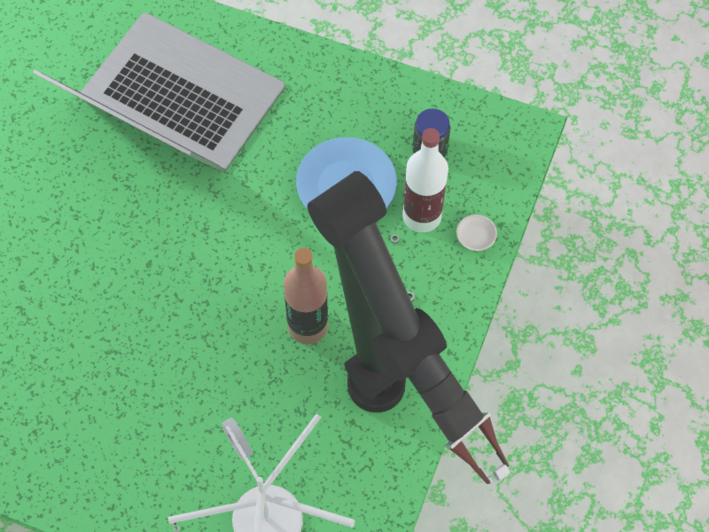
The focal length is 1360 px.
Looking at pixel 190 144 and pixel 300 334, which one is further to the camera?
pixel 190 144

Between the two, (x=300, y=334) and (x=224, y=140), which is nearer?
(x=300, y=334)

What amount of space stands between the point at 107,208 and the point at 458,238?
26.92 inches

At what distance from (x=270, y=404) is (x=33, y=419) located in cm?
43.0

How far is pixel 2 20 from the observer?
9.331 ft

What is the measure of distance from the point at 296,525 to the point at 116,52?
41.57 inches

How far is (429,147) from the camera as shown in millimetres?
2392

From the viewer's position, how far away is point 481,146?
2.72 metres

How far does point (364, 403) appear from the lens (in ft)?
8.05

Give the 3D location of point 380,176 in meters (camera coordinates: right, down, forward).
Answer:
(0.051, -0.175, 2.680)

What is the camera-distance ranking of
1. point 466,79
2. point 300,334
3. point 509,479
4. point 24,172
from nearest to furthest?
point 300,334
point 24,172
point 509,479
point 466,79

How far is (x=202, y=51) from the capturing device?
2.80 metres

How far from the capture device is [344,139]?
8.865 feet

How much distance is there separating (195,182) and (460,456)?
2.792ft

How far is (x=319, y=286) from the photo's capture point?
7.749 feet

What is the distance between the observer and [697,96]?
3.60 meters

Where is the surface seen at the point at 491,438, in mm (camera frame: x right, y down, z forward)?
(218, 275, 2177)
